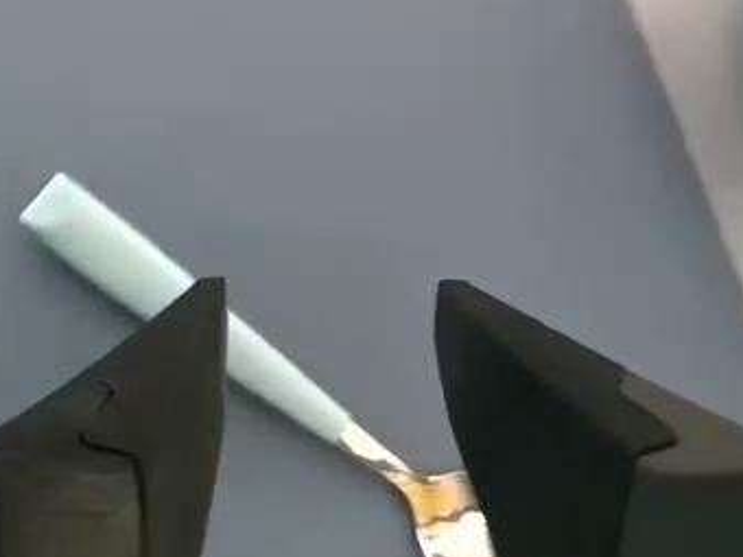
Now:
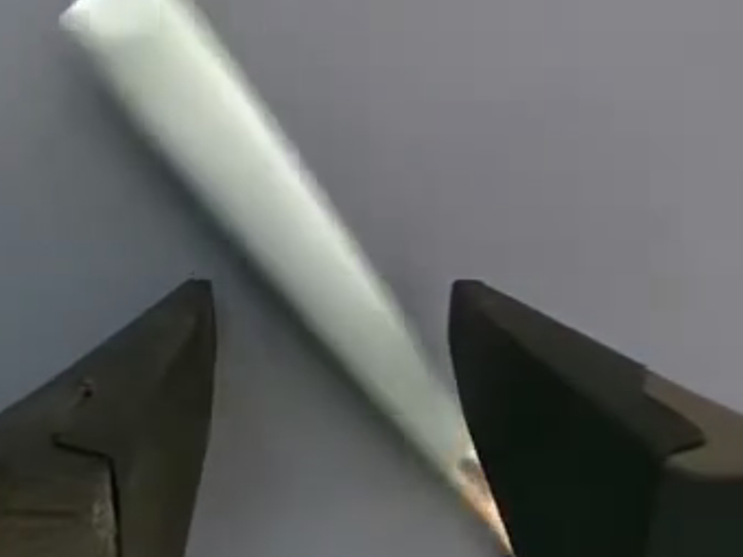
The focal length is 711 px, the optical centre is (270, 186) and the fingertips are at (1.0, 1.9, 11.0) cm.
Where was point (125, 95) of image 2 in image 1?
[72, 257]
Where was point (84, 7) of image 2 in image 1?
[35, 206]
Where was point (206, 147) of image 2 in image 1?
[137, 284]
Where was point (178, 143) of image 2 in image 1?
[116, 284]
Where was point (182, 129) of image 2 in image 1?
[117, 275]
